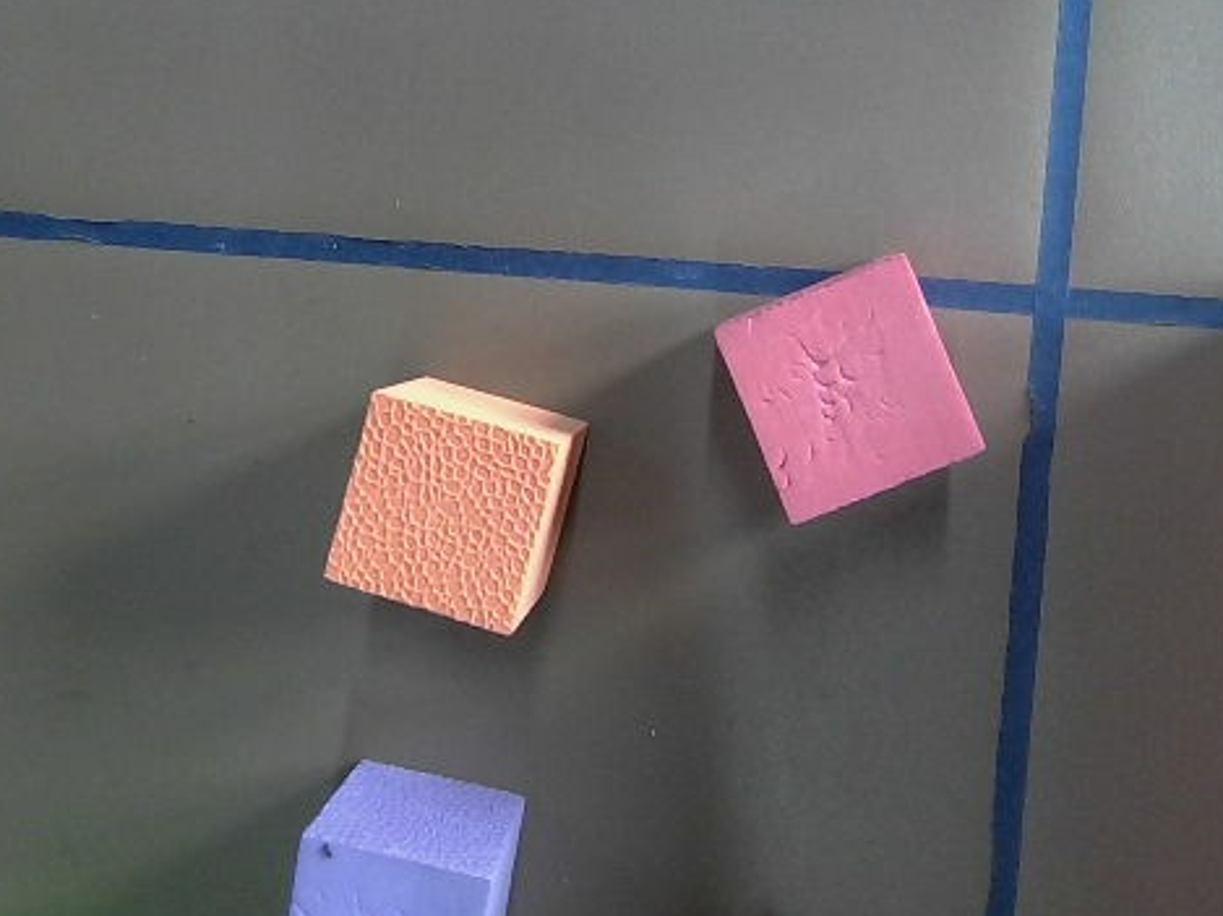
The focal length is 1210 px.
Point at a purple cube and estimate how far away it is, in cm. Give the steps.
Pixel: (410, 846)
Edges: (304, 837), (510, 871)
Apparent size = √((510 - 304)² + (871 - 837)²) = 209 px
Actual size ≈ 6.5 cm
Depth = focal length × actual size / apparent size = 1210 × 6.5 / 209 = 37.6 cm
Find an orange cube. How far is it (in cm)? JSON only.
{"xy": [462, 478], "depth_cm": 35.9}
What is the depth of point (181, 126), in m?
0.43
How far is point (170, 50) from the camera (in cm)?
43.4
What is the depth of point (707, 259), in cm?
41.0
